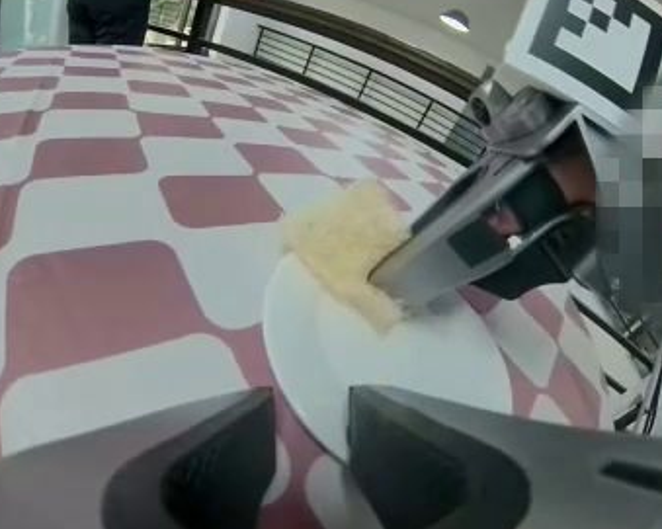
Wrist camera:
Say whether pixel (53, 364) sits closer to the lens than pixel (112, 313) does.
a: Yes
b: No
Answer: a
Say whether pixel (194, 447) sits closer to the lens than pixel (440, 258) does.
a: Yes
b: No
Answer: a
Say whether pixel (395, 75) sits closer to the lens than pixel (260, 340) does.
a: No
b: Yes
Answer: a
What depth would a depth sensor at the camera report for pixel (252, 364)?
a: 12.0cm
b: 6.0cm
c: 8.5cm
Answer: a
